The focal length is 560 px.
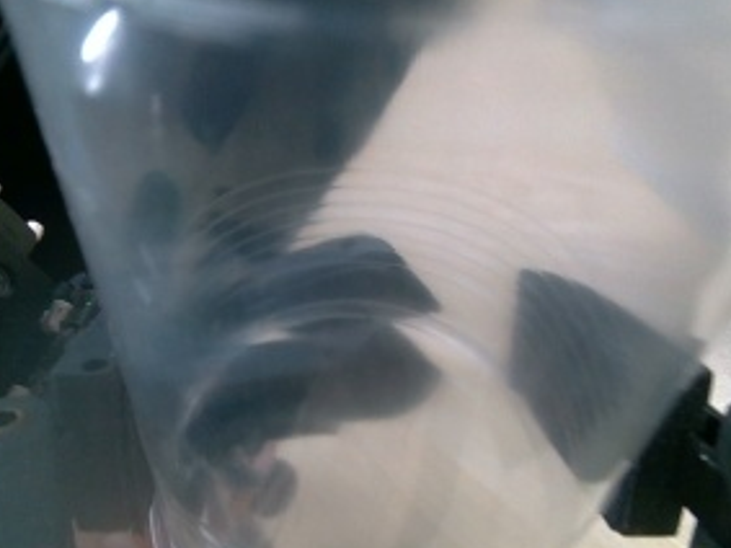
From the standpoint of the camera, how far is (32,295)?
0.15 metres

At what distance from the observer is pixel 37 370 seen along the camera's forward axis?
0.499ft

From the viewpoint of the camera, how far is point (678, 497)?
0.08 m

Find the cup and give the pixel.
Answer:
(375, 326)

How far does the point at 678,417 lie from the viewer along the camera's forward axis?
80 mm

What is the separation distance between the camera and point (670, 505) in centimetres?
8.1
